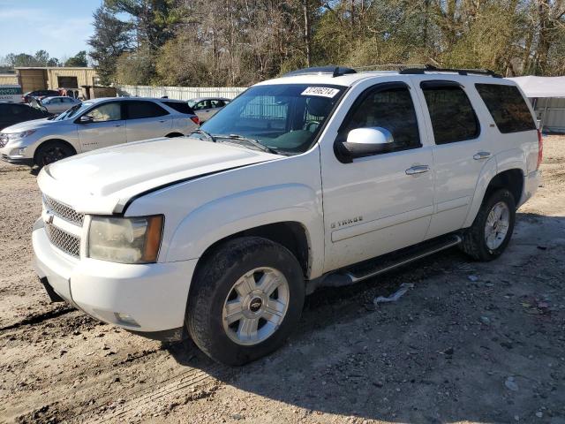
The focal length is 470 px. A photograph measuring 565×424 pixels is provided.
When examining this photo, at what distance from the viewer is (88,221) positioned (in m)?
2.74

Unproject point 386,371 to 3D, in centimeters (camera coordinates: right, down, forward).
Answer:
(71, 108, 320)

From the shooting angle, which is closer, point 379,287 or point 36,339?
point 36,339

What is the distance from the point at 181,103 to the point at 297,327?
927 cm

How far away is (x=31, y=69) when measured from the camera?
57250 mm

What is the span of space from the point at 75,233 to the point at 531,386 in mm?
3058

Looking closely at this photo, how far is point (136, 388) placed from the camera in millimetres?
3039

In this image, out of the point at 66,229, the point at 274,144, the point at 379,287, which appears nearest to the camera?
the point at 66,229

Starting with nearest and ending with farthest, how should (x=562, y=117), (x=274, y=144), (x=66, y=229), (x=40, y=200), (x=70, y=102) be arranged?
(x=66, y=229)
(x=274, y=144)
(x=40, y=200)
(x=562, y=117)
(x=70, y=102)

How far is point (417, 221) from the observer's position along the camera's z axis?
4.11 metres

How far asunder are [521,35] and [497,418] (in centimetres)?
2387

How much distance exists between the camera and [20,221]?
6789mm

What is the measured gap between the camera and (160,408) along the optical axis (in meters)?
2.85

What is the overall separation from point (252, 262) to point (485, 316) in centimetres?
222

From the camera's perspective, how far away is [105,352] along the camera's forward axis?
3.43 meters

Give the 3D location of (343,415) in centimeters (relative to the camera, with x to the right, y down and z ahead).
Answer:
(36, 121, 279)

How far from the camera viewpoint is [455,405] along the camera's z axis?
2879mm

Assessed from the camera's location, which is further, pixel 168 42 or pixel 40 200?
pixel 168 42

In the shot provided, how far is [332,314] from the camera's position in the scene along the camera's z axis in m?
4.00

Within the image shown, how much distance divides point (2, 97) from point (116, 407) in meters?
32.1

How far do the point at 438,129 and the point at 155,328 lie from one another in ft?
9.73

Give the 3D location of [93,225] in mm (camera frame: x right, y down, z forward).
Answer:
(-1099, 79, 2729)

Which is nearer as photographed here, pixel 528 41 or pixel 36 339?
pixel 36 339
